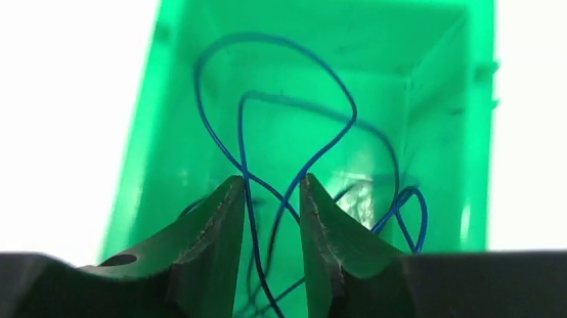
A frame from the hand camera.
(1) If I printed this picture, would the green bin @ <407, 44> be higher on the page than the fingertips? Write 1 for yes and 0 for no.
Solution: 1
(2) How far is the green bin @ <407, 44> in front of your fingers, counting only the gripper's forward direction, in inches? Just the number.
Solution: 2.5
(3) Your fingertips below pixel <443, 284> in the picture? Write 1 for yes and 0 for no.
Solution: 0
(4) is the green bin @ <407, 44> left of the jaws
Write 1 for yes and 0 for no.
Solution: 0
